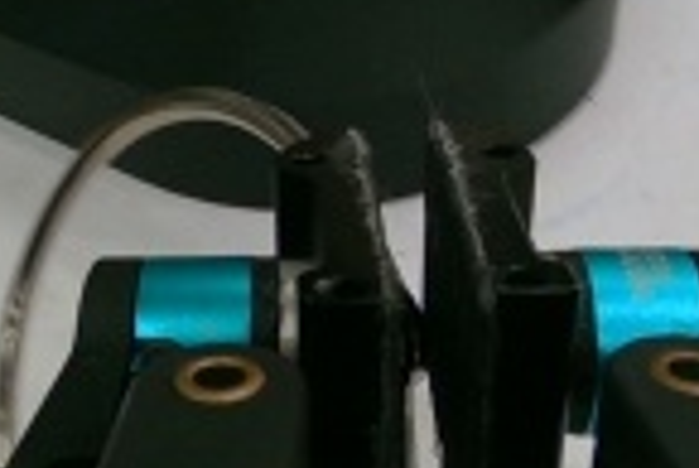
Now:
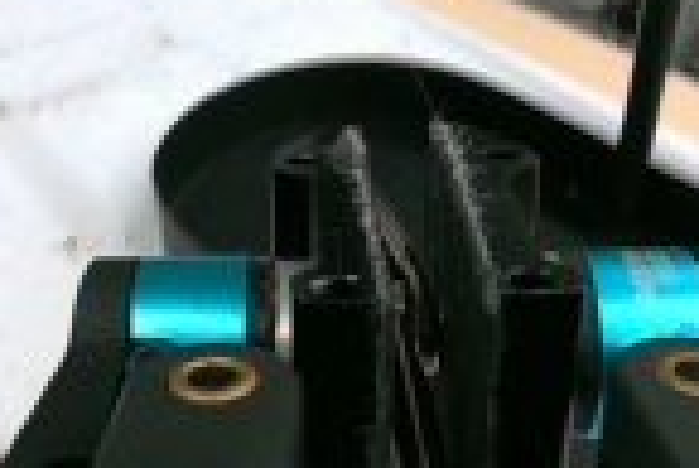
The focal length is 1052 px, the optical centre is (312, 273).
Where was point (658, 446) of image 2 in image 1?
on the gripper
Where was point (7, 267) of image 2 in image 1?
out of view
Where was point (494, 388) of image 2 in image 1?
on the gripper
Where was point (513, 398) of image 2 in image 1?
on the gripper
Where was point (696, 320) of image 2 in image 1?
on the gripper
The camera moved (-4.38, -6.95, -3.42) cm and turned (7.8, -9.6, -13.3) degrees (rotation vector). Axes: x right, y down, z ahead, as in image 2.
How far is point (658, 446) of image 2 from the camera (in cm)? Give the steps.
Match in image 1: it moves with the camera, so can't triangulate
Depth by eye ≈ 6.9 cm
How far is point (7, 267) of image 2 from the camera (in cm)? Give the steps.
Match in image 1: out of view, so can't triangulate
Depth by eye ≈ 39.0 cm
